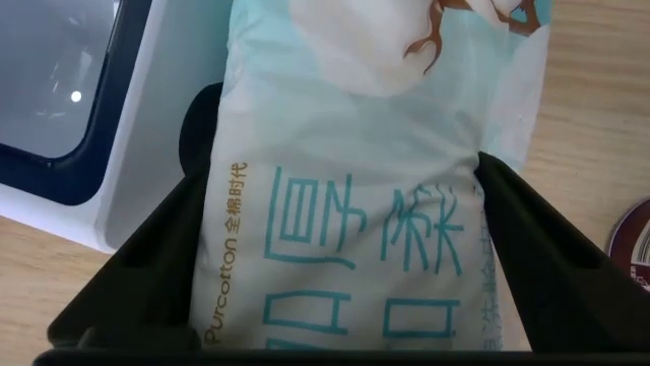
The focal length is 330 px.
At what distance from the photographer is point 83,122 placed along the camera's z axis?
10.1cm

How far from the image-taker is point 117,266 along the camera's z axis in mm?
75

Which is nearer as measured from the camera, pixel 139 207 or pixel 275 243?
pixel 275 243

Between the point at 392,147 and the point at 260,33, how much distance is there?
0.158ft

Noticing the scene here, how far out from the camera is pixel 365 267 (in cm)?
8.3

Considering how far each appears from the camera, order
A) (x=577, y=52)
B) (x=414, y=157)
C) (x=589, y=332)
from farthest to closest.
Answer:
(x=577, y=52)
(x=414, y=157)
(x=589, y=332)

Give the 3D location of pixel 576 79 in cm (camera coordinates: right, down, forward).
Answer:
(11.4, -4.7, 15.1)

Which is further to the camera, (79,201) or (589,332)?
(79,201)

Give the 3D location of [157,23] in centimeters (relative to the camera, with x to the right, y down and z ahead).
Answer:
(-5.1, -4.8, 10.1)

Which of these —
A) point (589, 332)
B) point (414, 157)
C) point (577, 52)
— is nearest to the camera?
point (589, 332)

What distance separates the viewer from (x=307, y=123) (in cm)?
8.8

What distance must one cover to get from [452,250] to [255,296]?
0.052 meters

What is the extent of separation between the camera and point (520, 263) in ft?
0.299

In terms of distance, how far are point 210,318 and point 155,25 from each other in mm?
86

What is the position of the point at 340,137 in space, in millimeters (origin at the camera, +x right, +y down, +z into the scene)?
(4, -12, 88)

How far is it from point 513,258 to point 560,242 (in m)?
0.013

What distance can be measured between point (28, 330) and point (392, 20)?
20.7cm

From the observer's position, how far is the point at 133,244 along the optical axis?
8.1 cm

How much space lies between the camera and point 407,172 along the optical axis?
90 millimetres

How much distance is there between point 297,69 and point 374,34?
24 mm

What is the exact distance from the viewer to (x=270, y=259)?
3.23 inches

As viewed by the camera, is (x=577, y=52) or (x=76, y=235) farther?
(x=577, y=52)

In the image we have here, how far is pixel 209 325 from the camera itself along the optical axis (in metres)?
0.080
